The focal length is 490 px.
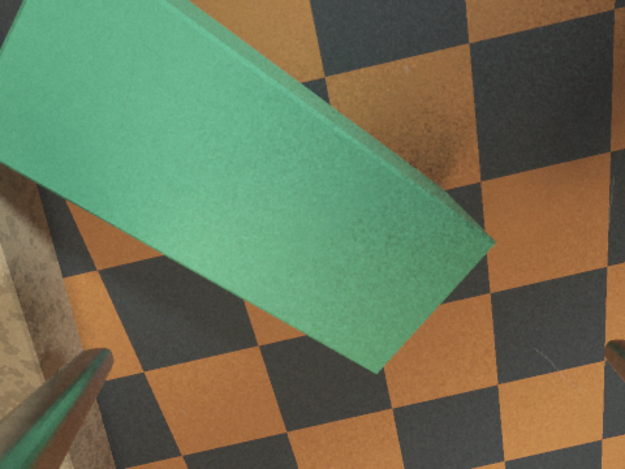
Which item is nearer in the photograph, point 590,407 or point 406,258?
point 406,258

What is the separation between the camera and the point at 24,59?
0.267ft

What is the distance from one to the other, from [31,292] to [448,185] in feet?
0.36

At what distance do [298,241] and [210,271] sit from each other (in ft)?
0.06

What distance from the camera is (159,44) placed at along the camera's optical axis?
8.2cm

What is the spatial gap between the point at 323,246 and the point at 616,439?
0.15m

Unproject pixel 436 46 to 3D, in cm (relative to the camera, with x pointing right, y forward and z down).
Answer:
(3.1, 12.0, -4.6)

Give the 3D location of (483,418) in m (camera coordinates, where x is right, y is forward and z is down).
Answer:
(0.060, 0.170, 0.064)

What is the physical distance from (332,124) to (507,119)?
6.3 cm

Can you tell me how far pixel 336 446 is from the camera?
6.70 inches

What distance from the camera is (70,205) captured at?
0.427ft

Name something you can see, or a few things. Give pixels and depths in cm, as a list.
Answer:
- block (224, 168): 9.1 cm

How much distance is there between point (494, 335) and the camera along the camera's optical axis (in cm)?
15.6

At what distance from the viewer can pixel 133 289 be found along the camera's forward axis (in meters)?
0.14

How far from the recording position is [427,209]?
3.80 inches

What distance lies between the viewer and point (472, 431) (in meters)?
0.17
